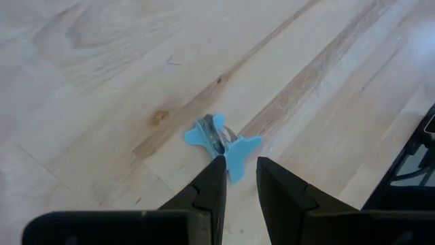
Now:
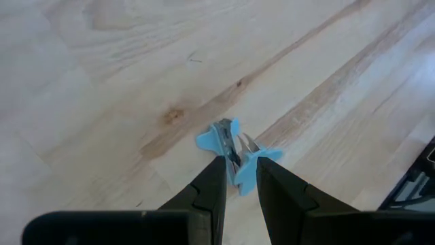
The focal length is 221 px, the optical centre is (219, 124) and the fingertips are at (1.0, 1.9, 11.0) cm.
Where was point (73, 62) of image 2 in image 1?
[62, 80]
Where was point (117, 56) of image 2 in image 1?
[100, 69]
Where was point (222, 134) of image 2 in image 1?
[208, 129]
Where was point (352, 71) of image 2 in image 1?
[333, 54]
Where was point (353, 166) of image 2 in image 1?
[346, 146]
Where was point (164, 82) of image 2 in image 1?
[147, 87]
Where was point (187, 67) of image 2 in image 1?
[166, 72]
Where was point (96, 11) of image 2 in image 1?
[76, 32]
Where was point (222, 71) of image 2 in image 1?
[201, 70]
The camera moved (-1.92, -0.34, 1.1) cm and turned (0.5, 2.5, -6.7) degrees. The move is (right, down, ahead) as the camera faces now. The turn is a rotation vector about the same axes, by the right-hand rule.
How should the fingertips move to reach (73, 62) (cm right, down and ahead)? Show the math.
In image 1: (62, 80)
Lens distortion: small
With the camera's turn undone = (62, 80) rotated by (-0.5, -2.5, 6.7) degrees = (54, 61)
Parallax in x = 54 - 73 = -19 px
Pixels from centre = 54 - 219 = -165 px
Depth = (focal length · move right - pixels from centre · move ahead) / parallax = (221 · (-1.92) - (-165) · 1.1) / (-19) = (-424.32 - (-181.5)) / (-19) = -242.82 / (-19) = 12.8 cm
Right of the camera ≈ -8.6 cm
Down from the camera ≈ -3.7 cm
From the fingertips = (right, down, depth) - fingertips = (-8.6, -3.7, 12.8) - (1.0, 1.9, 11.0) = (-9.6, -5.6, 1.8) cm
Between the fingers? no
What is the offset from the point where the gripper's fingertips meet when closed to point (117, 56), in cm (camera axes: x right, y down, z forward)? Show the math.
In image 1: (100, 69)
Lens distortion: small
With the camera's turn undone = (100, 69) rotated by (-0.5, -2.5, 6.7) degrees = (95, 55)
Parallax in x = 95 - 117 = -22 px
Pixels from centre = 95 - 219 = -124 px
Depth = (focal length · move right - pixels from centre · move ahead) / parallax = (221 · (-1.92) - (-124) · 1.1) / (-22) = (-424.32 - (-136.4)) / (-22) = -287.92 / (-22) = 13.1 cm
Right of the camera = (x - centre x) · depth / focal length = (117 - 219) · 13.1 / 221 = -6.0 cm
Down from the camera = (y - centre y) · depth / focal length = (56 - 124) · 13.1 / 221 = -4.0 cm
From the fingertips = (right, down, depth) - fingertips = (-6.0, -4.0, 13.1) - (1.0, 1.9, 11.0) = (-7.0, -5.9, 2.1) cm
Between the fingers? no
